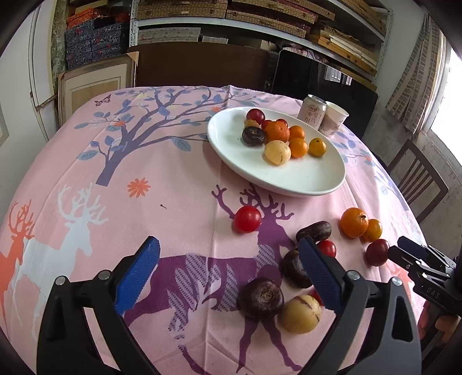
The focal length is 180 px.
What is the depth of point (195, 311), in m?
0.134
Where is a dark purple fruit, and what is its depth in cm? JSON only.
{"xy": [260, 300], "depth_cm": 13.4}
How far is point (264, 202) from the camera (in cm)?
23.3
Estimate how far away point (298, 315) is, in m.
0.118
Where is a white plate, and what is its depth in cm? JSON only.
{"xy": [305, 176], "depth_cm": 27.6}
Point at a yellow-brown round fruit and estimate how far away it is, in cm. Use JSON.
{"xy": [300, 315], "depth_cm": 11.7}
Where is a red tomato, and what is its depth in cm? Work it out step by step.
Pixel: (247, 218)
Opposite edges: (234, 219), (261, 219)
Size in the image = 261 − 234 = 27 px
Actual size ≈ 2.9 cm
Depth = focal length × actual size ÷ size in the image = 180 × 2.9 ÷ 27 = 19.3 cm
